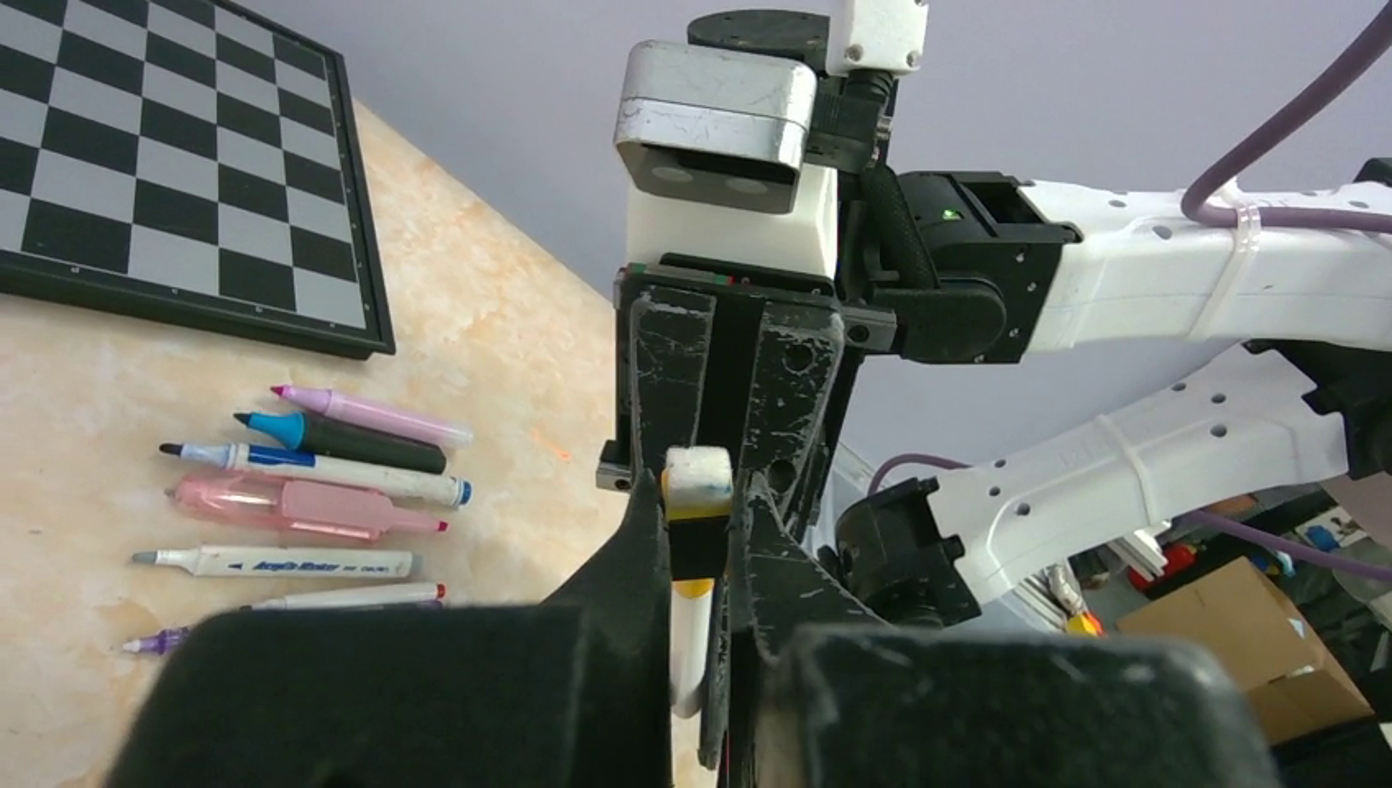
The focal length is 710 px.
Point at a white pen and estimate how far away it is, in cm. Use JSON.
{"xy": [210, 562], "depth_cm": 28.1}
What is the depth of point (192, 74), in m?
0.431
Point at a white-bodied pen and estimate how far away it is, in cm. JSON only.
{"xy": [447, 491], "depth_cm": 37.4}
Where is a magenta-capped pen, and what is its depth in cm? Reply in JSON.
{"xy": [340, 406], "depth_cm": 35.6}
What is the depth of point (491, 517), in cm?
40.2
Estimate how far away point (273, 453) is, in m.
0.321
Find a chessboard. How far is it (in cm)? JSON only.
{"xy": [186, 217], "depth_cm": 36.2}
